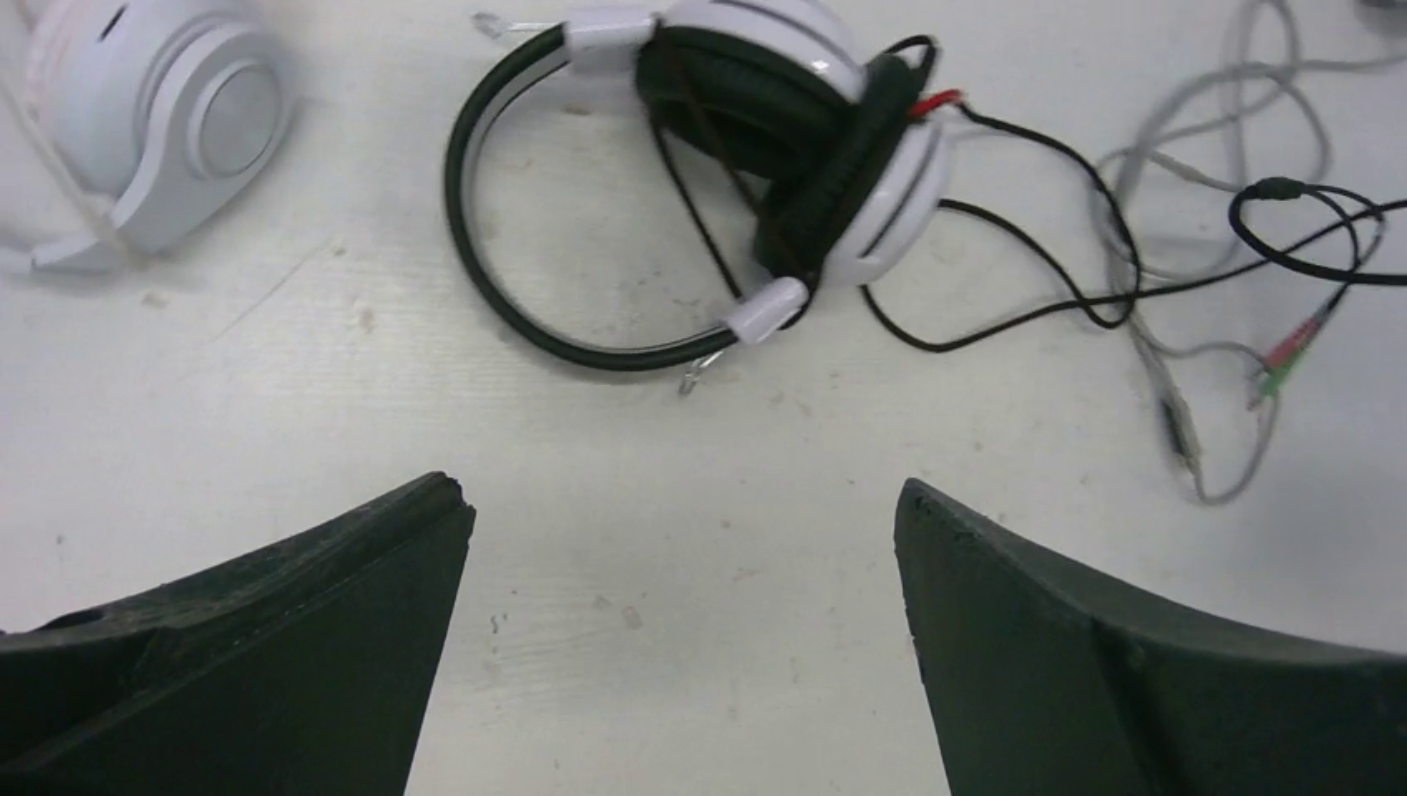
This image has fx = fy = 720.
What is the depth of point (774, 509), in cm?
36.4
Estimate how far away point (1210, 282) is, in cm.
45.2
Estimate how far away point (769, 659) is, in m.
0.36
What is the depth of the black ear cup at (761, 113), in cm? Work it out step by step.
Real size ≈ 8.3 cm
Opposite edges: (641, 53), (830, 147)
Size in pixels = √((830 − 641)² + (147 − 53)²) = 211 px
Depth = focal length × real size ÷ size in pixels = 720 × 8.3 ÷ 211 = 28.3 cm
